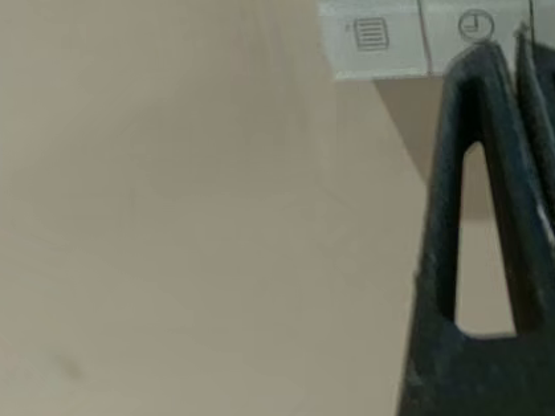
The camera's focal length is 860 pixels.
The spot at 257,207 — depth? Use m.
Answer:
0.174 m.
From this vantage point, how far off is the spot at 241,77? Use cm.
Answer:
15.5 cm.
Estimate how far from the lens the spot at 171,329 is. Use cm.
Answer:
20.4 cm.
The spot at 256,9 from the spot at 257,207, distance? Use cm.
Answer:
4.4 cm.
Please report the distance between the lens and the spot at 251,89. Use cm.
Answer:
15.7 cm.
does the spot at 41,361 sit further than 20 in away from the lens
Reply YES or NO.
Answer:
NO.
